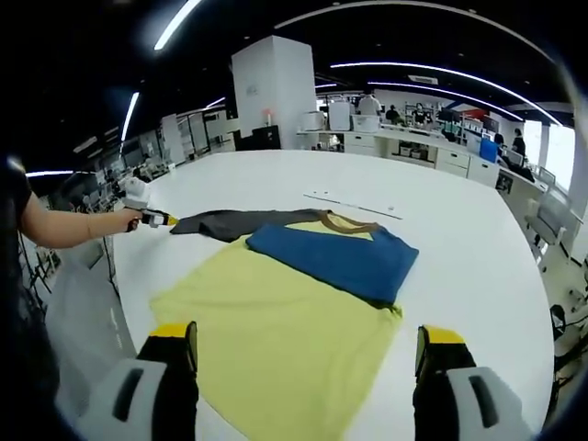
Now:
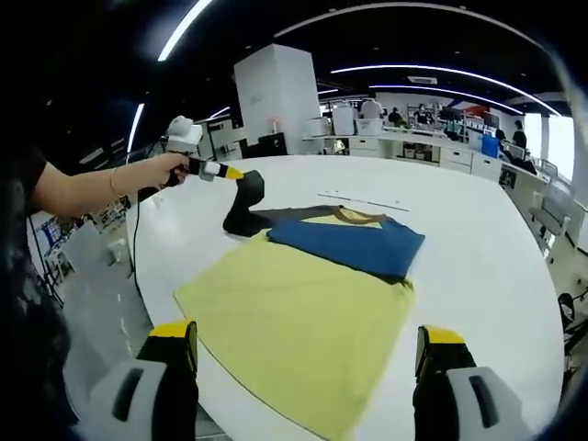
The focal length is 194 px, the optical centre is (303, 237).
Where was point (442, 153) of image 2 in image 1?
[439, 154]
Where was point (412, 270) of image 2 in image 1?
[402, 292]
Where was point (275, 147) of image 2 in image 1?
[268, 140]
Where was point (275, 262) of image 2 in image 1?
[252, 274]
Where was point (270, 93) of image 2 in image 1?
[266, 85]
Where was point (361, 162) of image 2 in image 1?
[355, 160]
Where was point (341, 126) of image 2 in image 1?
[337, 121]
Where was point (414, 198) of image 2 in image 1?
[409, 205]
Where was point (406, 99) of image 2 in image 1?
[405, 98]
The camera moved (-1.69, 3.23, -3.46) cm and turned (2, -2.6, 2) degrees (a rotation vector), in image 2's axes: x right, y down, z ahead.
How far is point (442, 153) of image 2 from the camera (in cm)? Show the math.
Same point in image 1: (439, 154)
Lens distortion: too large to triangulate
Depth by eye ≈ 161.0 cm
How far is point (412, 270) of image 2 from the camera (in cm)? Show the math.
Same point in image 1: (402, 292)
Lens distortion: too large to triangulate
Depth by eye ≈ 28.9 cm
